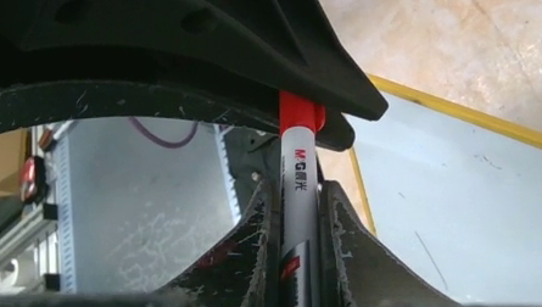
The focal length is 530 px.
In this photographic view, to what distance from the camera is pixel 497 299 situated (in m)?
0.338

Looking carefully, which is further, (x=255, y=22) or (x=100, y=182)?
(x=100, y=182)

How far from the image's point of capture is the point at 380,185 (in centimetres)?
36.5

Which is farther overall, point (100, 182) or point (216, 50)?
point (100, 182)

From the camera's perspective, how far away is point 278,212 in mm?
120

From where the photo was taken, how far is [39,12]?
0.105 metres

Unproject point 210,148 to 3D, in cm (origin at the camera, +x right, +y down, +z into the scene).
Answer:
(-7.5, -0.8, 67.4)

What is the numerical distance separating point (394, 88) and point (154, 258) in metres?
0.500

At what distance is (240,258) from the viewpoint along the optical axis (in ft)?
0.299

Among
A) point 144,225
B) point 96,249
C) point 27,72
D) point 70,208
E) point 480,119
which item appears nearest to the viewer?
point 27,72

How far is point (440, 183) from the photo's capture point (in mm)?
307

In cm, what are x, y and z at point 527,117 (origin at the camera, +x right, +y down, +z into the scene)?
(21.0, -2.9, 41.1)

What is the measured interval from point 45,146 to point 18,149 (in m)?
1.516

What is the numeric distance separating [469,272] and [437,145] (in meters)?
0.108

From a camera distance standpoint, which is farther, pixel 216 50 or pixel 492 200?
pixel 492 200

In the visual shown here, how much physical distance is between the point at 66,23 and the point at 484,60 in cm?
40.9

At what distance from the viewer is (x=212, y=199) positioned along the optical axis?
2.134 feet

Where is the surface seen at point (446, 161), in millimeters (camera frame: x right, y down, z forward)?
(99, 4, 290)

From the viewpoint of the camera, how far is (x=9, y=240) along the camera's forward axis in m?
0.959

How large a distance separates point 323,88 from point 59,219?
83.0cm

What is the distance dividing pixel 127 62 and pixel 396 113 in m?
0.190

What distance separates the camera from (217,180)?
0.652 m

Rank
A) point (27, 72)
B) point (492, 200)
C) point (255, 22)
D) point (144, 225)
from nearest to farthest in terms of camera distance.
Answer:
point (27, 72), point (255, 22), point (492, 200), point (144, 225)
